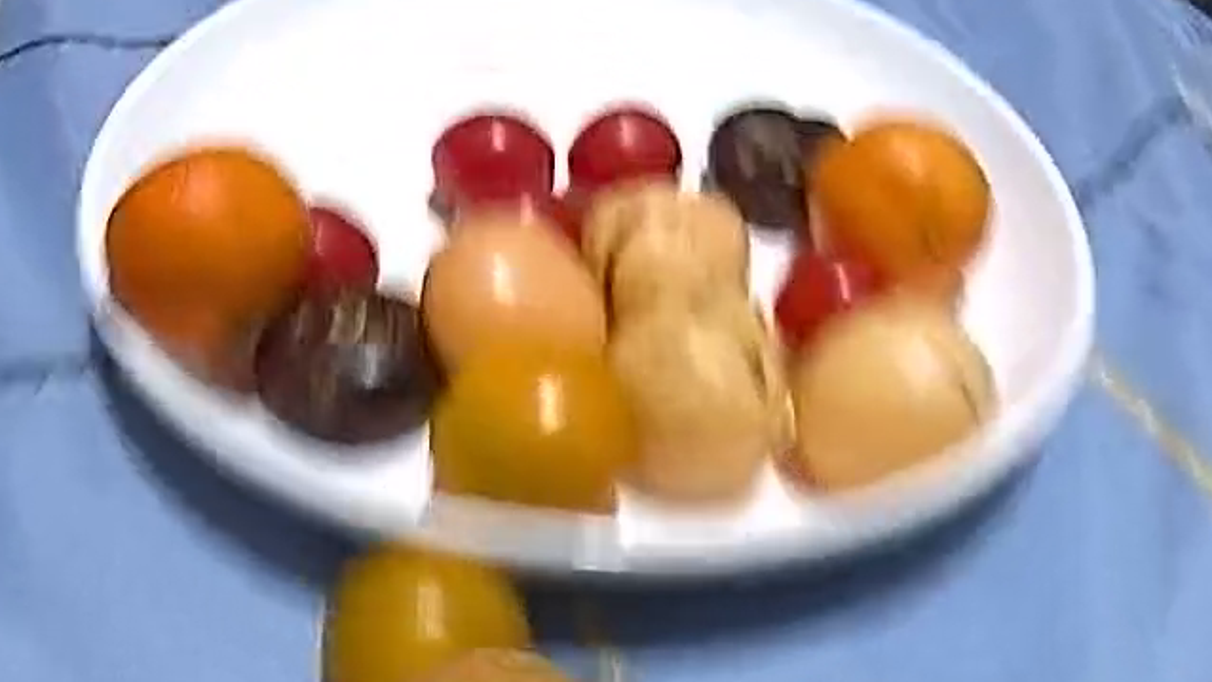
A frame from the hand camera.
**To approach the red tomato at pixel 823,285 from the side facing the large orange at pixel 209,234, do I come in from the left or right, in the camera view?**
left

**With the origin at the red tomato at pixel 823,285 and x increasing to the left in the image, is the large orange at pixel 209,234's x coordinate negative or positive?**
positive

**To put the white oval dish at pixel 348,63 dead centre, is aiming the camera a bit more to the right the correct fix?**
no

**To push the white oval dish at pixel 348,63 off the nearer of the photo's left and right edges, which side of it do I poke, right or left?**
right

